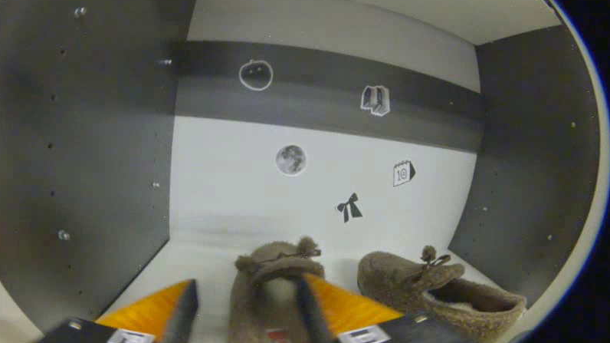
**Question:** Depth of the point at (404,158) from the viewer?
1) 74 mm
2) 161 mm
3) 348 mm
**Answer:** 3) 348 mm

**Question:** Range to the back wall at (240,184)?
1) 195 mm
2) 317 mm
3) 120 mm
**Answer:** 2) 317 mm

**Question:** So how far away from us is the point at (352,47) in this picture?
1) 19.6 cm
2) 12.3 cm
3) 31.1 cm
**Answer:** 3) 31.1 cm

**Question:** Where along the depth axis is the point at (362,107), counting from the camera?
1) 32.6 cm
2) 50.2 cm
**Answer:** 1) 32.6 cm

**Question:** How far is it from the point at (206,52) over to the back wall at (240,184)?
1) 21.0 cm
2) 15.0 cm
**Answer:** 1) 21.0 cm

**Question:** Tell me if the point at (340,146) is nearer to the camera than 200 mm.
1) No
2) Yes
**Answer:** 1) No

